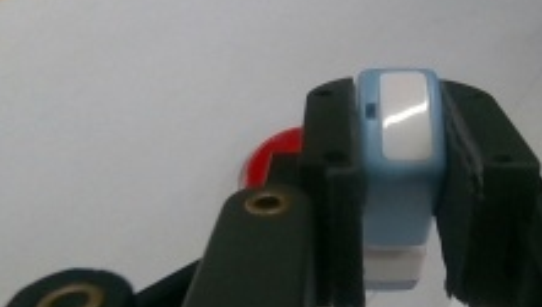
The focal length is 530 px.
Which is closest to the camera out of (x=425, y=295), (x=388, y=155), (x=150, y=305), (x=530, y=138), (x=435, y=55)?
(x=150, y=305)

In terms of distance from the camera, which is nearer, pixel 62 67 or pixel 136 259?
pixel 136 259

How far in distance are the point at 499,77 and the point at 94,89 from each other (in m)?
0.25

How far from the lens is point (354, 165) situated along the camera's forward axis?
8.2 cm

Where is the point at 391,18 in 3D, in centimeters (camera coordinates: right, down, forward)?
(8.8, -9.8, 38.1)

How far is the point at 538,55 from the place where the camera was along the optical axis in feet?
1.19

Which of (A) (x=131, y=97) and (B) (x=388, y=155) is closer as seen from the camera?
(B) (x=388, y=155)

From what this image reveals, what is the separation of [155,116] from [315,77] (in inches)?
3.81

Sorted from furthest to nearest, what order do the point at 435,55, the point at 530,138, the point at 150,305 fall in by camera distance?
the point at 435,55 → the point at 530,138 → the point at 150,305

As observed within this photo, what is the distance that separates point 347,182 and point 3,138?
242 millimetres

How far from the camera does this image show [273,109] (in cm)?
30.6

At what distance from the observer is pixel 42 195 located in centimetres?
25.8

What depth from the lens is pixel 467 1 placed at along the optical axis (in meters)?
0.41

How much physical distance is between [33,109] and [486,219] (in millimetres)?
266

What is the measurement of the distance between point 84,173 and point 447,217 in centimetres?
20.9

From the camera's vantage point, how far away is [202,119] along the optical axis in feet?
0.98

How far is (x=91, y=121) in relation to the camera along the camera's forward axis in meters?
0.29

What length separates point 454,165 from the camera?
9.2 cm

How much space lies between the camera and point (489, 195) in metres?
0.08

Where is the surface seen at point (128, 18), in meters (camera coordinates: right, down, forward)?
(-0.087, -0.084, 0.355)

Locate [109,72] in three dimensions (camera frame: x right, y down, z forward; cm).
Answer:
(-8.9, -4.5, 31.9)

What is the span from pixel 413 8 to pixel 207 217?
9.39 inches
